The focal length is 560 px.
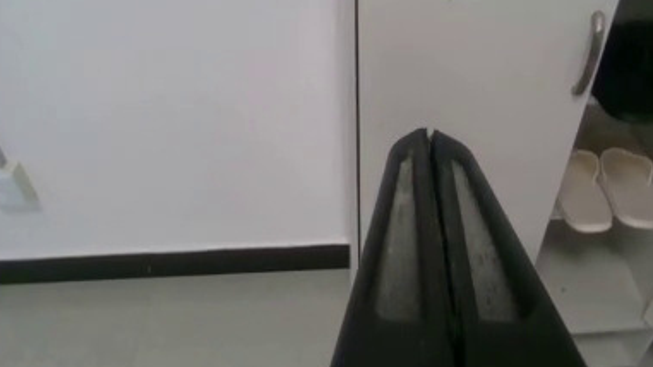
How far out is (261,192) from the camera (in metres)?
1.16

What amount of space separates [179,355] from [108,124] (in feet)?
1.60

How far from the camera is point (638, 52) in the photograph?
2.477 ft

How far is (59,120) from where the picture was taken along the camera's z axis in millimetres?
1032

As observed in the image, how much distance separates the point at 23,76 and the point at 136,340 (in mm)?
569

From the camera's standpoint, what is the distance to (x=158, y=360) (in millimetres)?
1181

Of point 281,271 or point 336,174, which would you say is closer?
point 336,174

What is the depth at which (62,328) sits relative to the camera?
1.24 metres

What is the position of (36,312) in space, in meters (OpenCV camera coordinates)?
(-0.617, 0.278, 1.269)

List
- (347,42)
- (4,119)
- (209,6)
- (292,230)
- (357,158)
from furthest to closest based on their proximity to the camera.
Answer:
(292,230) → (4,119) → (209,6) → (357,158) → (347,42)

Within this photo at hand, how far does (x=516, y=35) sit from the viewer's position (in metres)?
0.57

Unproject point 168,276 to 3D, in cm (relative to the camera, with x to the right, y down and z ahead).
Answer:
(-35.2, 21.1, 130.8)

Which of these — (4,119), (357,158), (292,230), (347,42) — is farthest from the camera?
(292,230)

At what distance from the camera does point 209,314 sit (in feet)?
4.08

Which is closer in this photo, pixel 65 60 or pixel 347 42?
pixel 347 42

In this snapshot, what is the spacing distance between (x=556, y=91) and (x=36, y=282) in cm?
118.8

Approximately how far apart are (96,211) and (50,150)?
0.17m

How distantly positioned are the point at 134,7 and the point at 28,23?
168mm

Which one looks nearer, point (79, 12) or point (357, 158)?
point (357, 158)

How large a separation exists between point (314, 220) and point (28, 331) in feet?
2.10

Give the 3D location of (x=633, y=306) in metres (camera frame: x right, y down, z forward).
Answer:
(0.599, 0.240, 1.034)

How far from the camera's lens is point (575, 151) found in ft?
2.98

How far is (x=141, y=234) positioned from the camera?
123.9 cm
